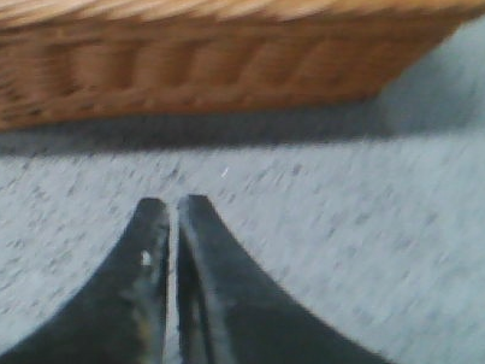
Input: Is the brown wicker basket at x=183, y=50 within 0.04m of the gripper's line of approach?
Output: yes
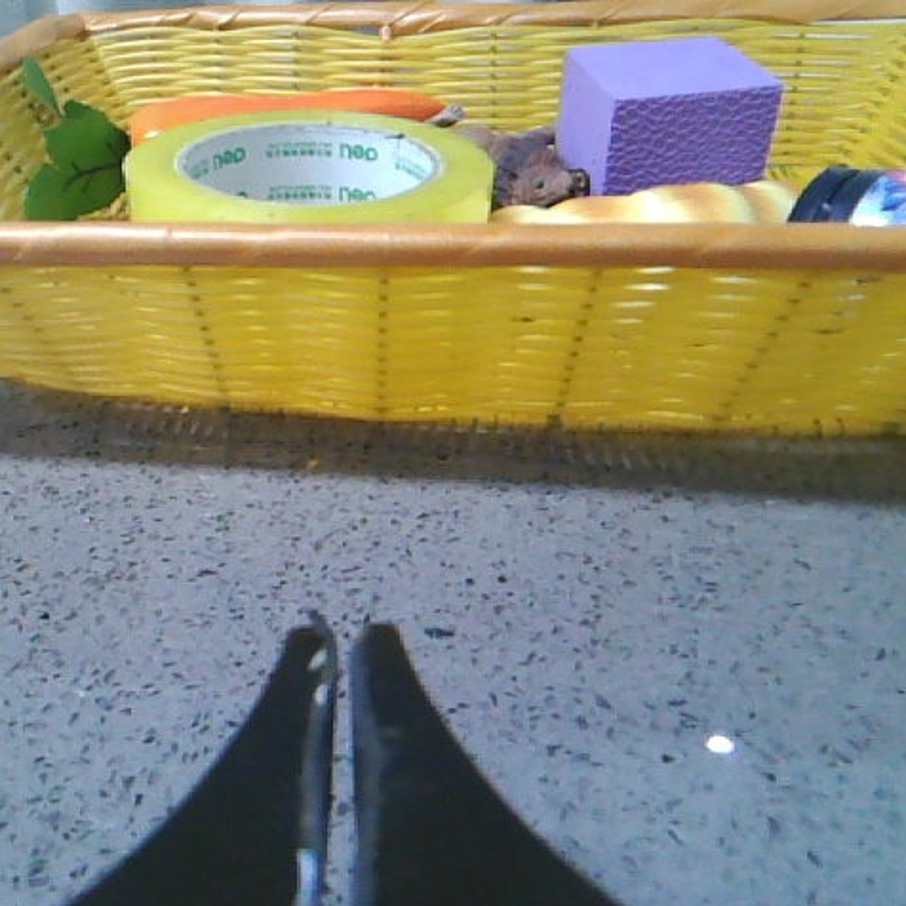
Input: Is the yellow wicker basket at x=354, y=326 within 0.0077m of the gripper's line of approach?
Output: no
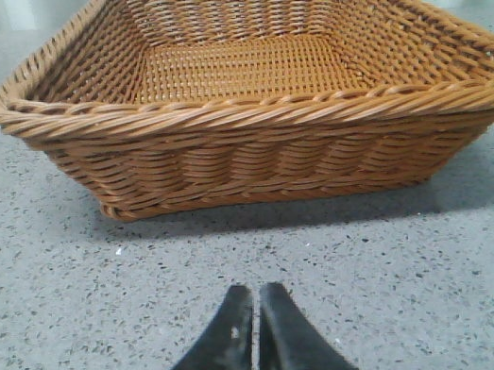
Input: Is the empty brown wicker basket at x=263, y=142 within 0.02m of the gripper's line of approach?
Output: no
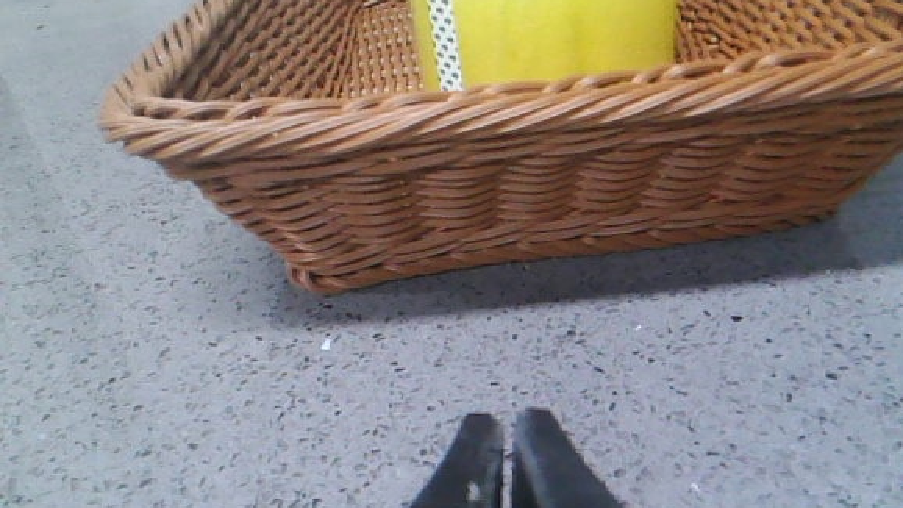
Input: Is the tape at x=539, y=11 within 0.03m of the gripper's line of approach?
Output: no
